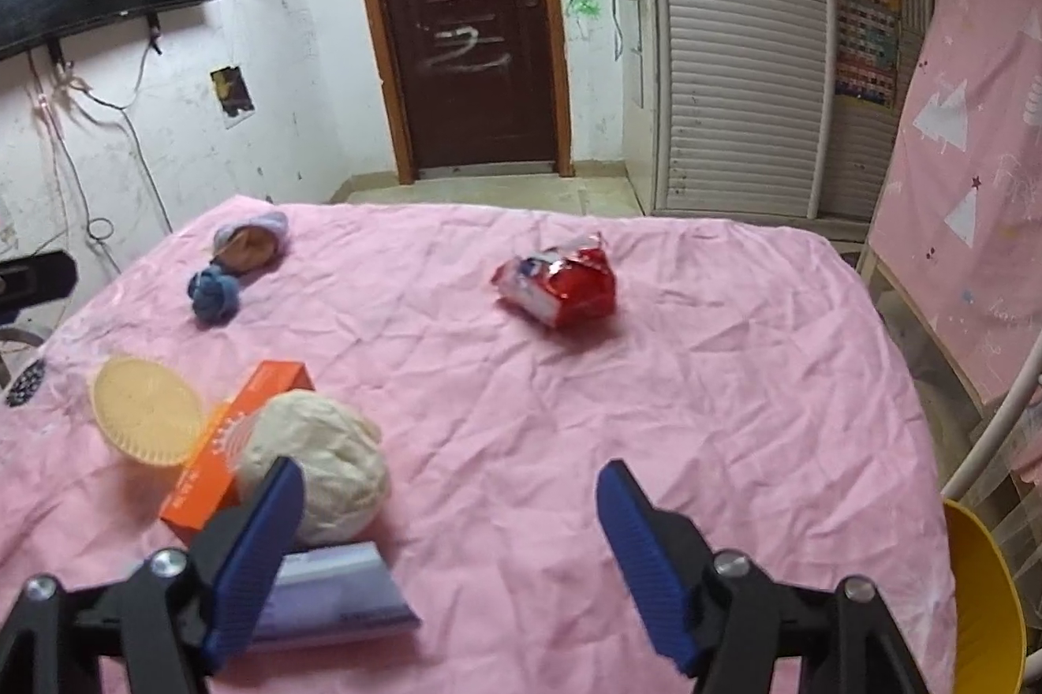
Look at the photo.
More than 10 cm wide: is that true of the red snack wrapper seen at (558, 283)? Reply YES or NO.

NO

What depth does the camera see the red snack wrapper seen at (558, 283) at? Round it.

Depth: 22 cm.

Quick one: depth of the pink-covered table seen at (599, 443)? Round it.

About 18 cm from the camera.

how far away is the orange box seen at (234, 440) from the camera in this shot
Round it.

Somewhere near 17 cm.

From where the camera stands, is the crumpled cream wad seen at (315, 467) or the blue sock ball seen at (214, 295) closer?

The crumpled cream wad sits closer.

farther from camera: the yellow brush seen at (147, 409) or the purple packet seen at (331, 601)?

The yellow brush, I'd say.

